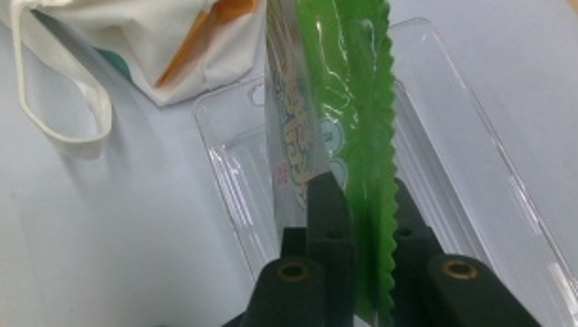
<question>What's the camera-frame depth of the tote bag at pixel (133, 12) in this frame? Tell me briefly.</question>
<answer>10.7 inches.</answer>
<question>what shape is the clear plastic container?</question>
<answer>rectangular with rounded corners</answer>
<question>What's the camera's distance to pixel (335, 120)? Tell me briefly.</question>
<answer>4.4 inches, roughly.</answer>
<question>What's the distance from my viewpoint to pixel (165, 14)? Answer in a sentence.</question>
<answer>Its depth is about 10.8 inches.</answer>
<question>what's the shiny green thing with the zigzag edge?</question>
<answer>it's a plastic wrapper or packet, probably for a snack.</answer>
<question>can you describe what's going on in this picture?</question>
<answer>a black gripper is holding a green and clear packet over a see-through plastic tray on a pale surface. a white cloth bag with a strap and some orange and teal on it sits in the top left.</answer>
